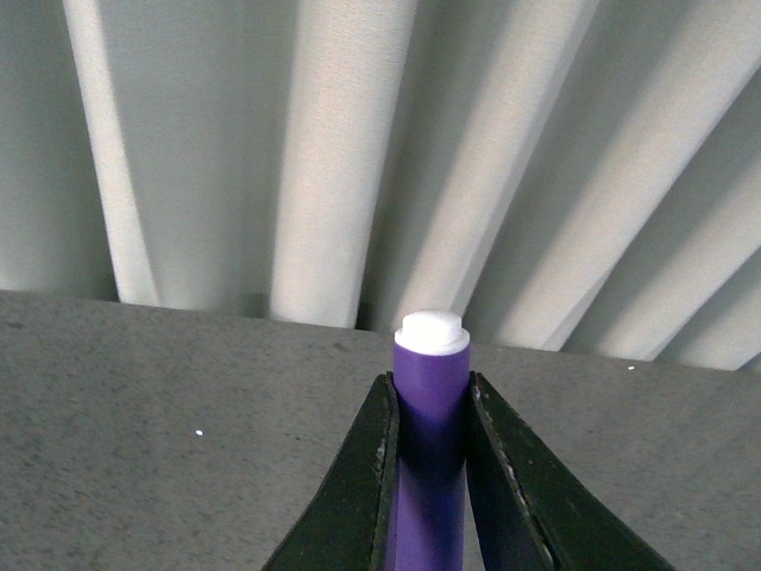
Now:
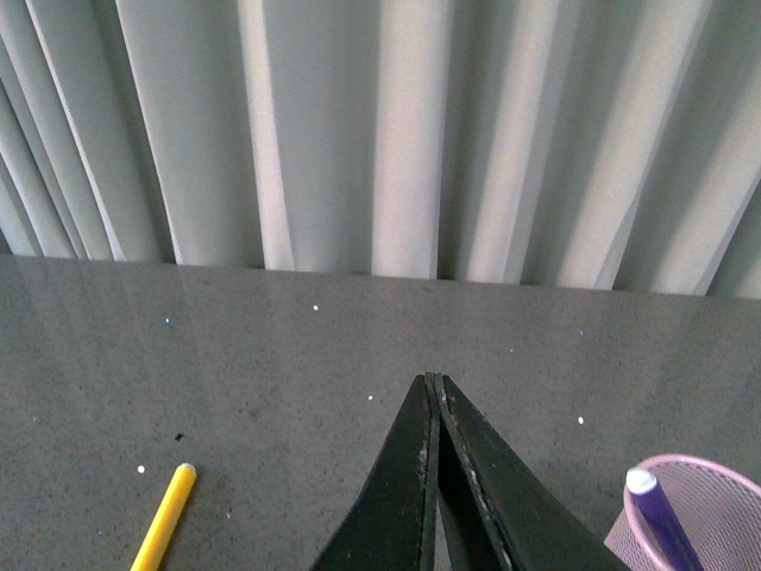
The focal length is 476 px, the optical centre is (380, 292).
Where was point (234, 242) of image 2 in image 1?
[69, 257]
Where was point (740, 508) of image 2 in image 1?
out of view
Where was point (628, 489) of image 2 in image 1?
out of view
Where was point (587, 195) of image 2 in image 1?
[555, 247]
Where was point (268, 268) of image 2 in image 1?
[120, 301]
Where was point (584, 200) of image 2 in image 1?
[549, 251]
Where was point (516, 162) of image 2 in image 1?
[479, 204]
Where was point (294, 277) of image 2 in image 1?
[158, 318]
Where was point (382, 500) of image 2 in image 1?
on the gripper
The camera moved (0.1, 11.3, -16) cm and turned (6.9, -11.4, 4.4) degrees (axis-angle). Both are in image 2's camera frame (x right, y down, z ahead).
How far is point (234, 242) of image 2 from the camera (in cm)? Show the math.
In image 1: (69, 257)
Lens distortion: small
Without the rotation = (69, 257) rotated by (-6.9, 11.4, -4.4) degrees = (190, 333)
Shift in y = 333 − 242 = 91 px
Pixels from centre = 333 − 292 = 41 px
Depth = (focal length × move down − pixels from centre × move ahead) ÷ shift = (476 × 11.3 − 41 × (-16)) ÷ 91 = (5378.8 − (-656)) ÷ 91 = 6034.8 ÷ 91 = 66.3 cm
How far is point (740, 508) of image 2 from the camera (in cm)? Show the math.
In image 1: out of view, so can't triangulate
Depth by eye ≈ 27.0 cm
